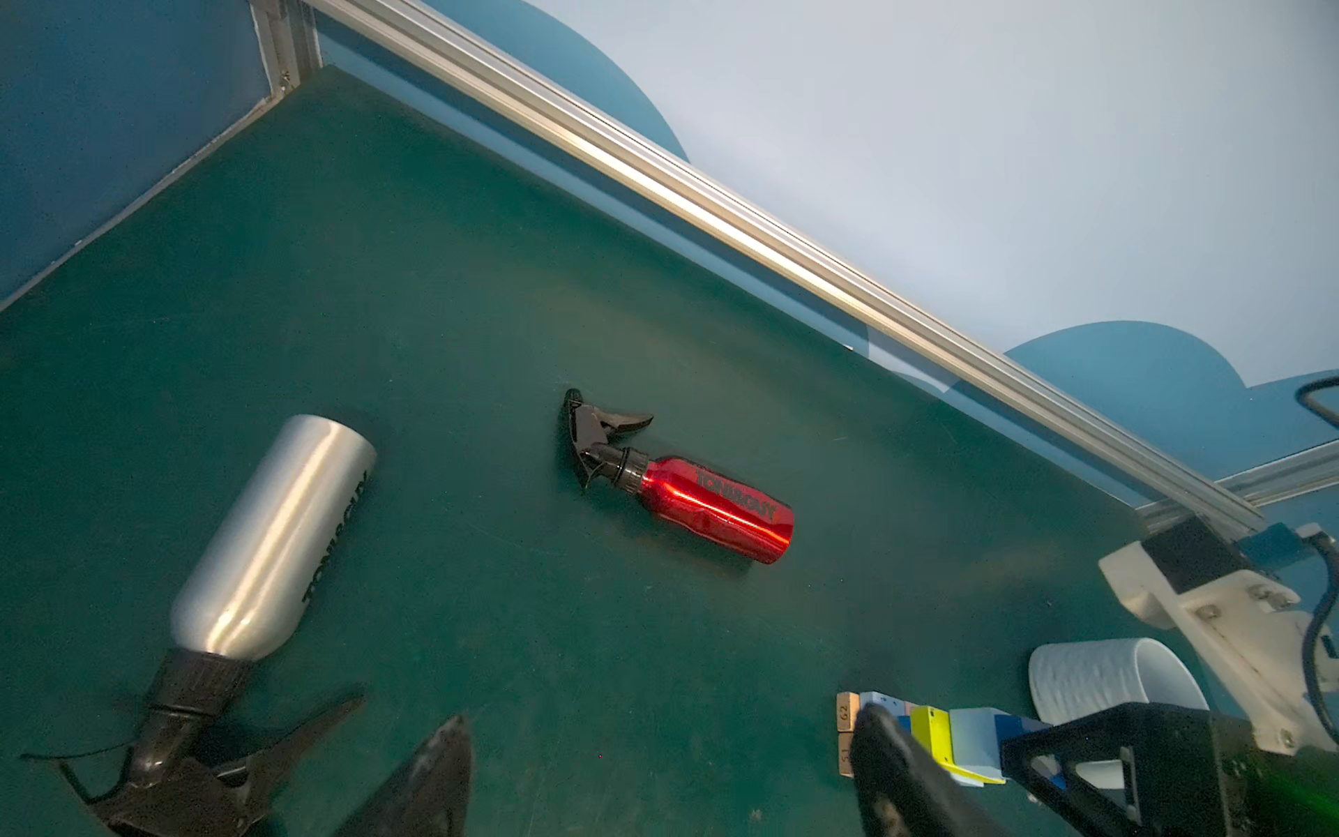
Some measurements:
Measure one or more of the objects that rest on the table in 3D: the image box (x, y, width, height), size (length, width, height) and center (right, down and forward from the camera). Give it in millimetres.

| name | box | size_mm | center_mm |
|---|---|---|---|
| red spray bottle | [565, 389, 229, 175] | [181, 61, 46] | [1, 45, 344] |

